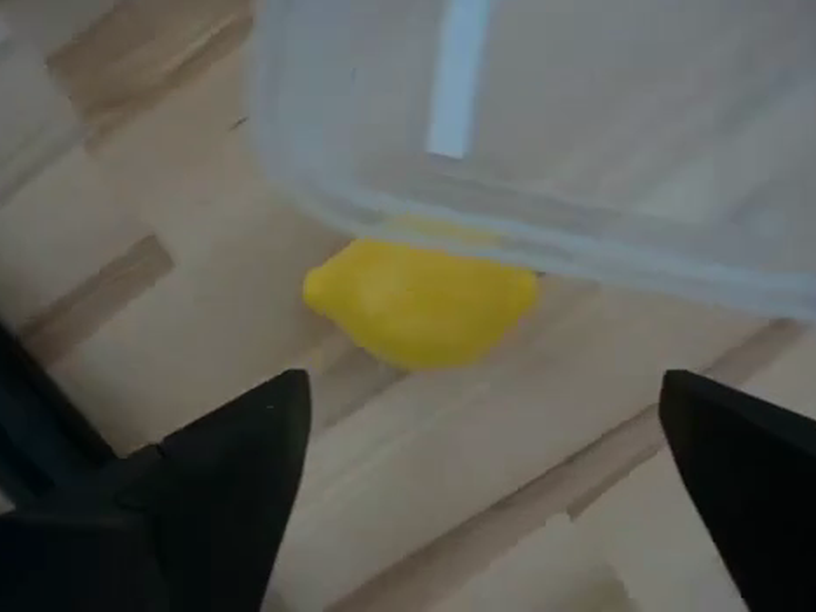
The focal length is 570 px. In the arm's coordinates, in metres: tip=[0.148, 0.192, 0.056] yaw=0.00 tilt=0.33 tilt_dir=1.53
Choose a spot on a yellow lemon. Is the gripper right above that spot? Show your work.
Yellow lemon: at (421, 302)
Going straight down, the gripper lands at: (472, 366)
Offset right in the image ≈ -0.014 m
Offset up in the image ≈ 0.019 m
Image right, in the arm's axes = (cos(yaw), sin(yaw)) = (cos(0.00), sin(0.00)) = (1.000, 0.000)
Image up, in the arm's axes = (-sin(yaw), cos(yaw)) = (0.000, 1.000)
Move = offset right × image right + offset up × image up = -0.014 × (1.000, 0.000) + 0.019 × (0.000, 1.000) = (-0.014, 0.019) m
Target = tip + move = (0.148, 0.192) + (-0.014, 0.019) = (0.134, 0.211) m
Distance to move = √((-0.014)² + 0.019²) = 0.024 m
Lined up (within 0.02 m)? 0.024 ≥ 0.02, so no
